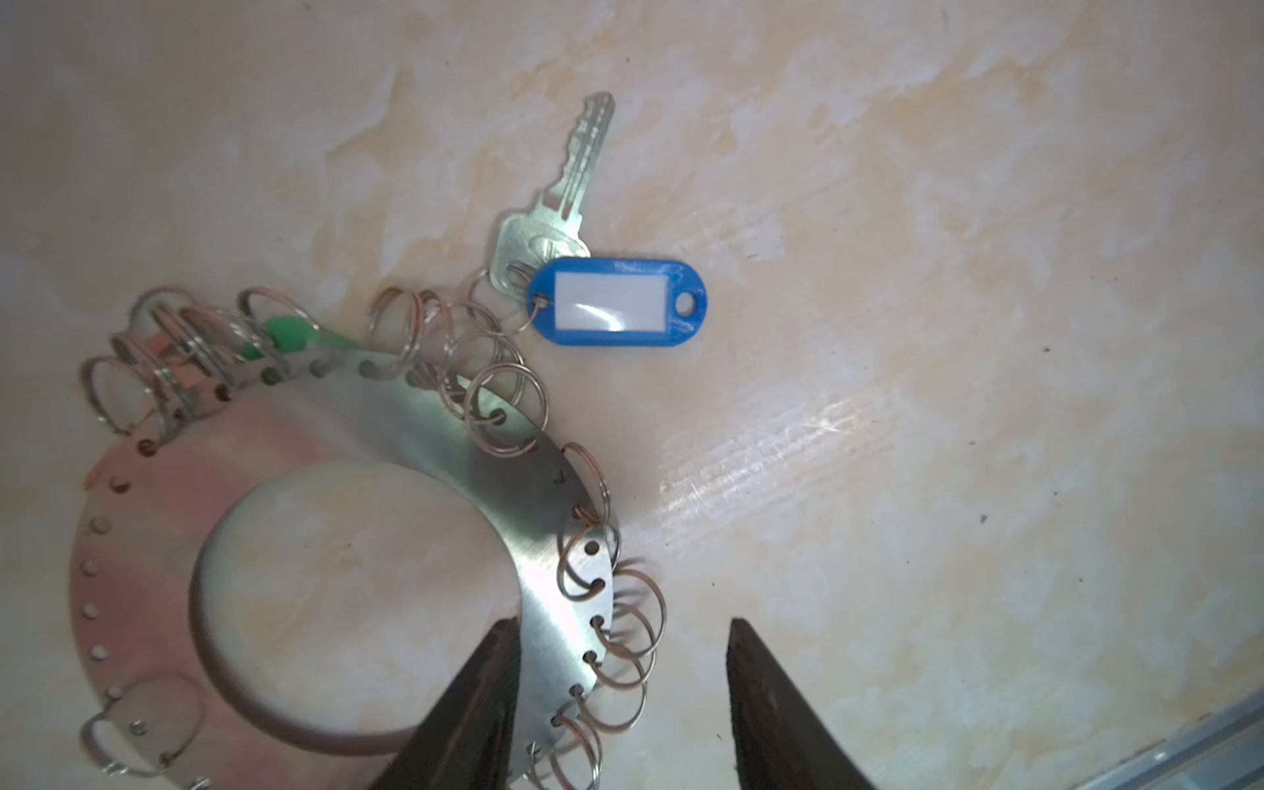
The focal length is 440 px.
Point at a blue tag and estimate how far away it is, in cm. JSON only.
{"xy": [612, 300], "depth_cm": 12.0}
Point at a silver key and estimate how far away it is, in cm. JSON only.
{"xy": [537, 237], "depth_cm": 11.7}
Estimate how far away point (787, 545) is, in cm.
14.2
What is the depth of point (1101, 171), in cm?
13.1
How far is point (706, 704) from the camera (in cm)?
14.8
